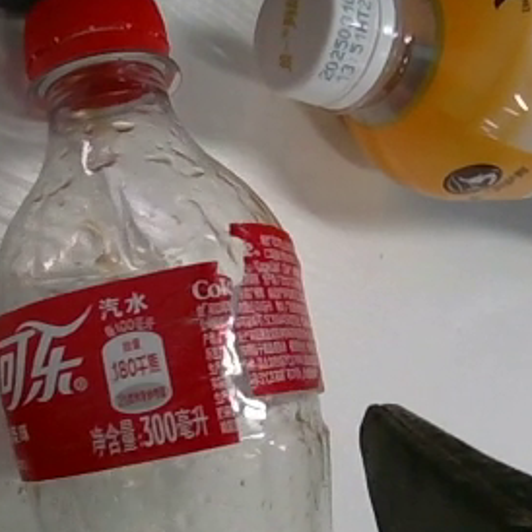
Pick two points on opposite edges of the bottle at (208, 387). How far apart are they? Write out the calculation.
Actual size ≈ 5.4 cm
Opposite edges: (10, 426), (317, 366)
Size in the image = √((317 − 10)² + (426 − 366)²) = 313 px
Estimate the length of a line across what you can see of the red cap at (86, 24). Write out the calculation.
Actual size ≈ 2.7 cm
Opposite edges: (25, 37), (158, 10)
Size in the image = √((158 − 25)² + (37 − 10)²) = 136 px
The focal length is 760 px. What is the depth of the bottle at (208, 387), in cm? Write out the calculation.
Distance = focal length × actual size / size in the image = 760 × 5.4 / 313 = 13.1 cm
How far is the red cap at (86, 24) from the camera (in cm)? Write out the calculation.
Distance = focal length × actual size / size in the image = 760 × 2.7 / 136 = 15.1 cm
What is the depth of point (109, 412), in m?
0.119
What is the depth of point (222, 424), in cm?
11.9
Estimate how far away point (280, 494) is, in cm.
12.1
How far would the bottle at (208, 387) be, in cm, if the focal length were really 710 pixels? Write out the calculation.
Distance = focal length × actual size / size in the image = 710 × 5.4 / 313 = 12.2 cm
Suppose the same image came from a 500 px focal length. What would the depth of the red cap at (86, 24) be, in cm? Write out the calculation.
Distance = focal length × actual size / size in the image = 500 × 2.7 / 136 = 9.9 cm
